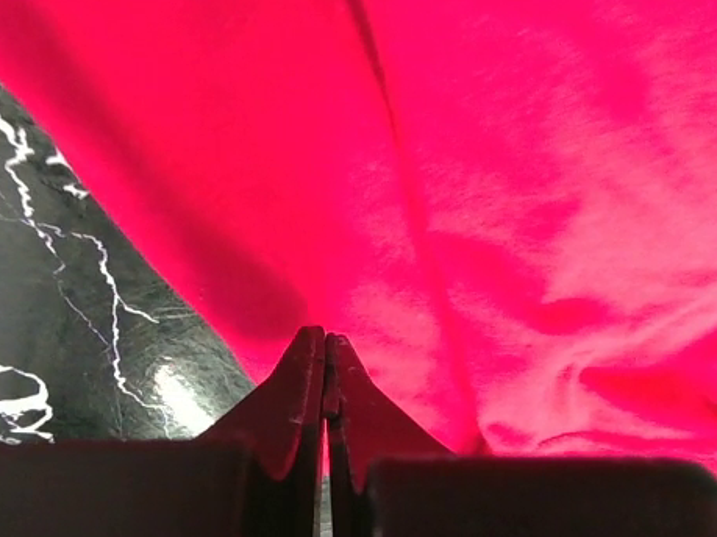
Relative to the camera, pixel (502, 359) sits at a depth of 17.0 centimetres.
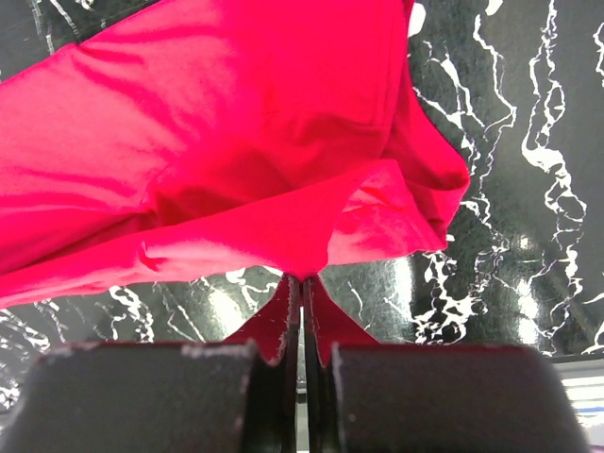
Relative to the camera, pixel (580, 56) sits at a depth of 21.6 centimetres.
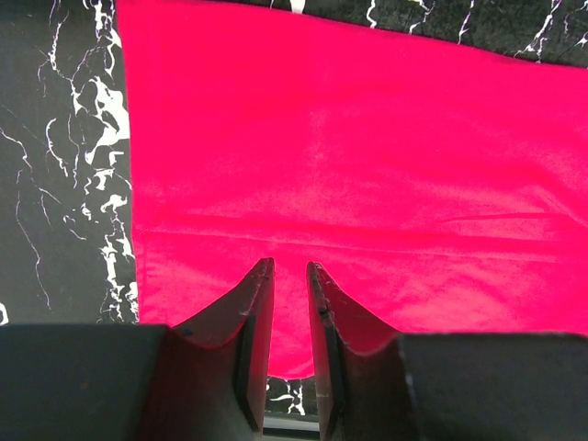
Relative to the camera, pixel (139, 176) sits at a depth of 24.6 centimetres.
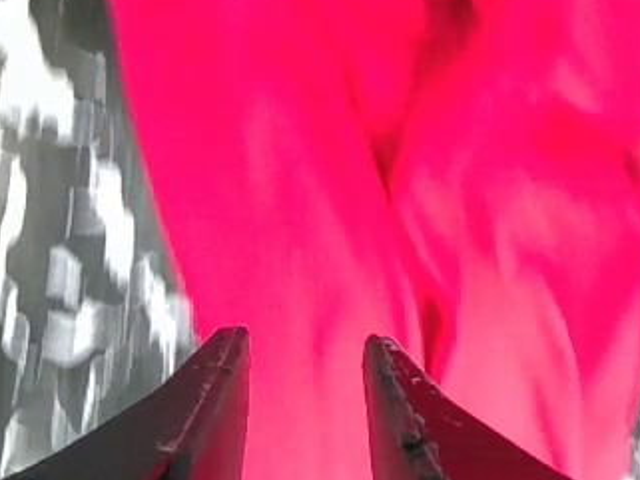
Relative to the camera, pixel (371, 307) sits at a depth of 25.0 centimetres.
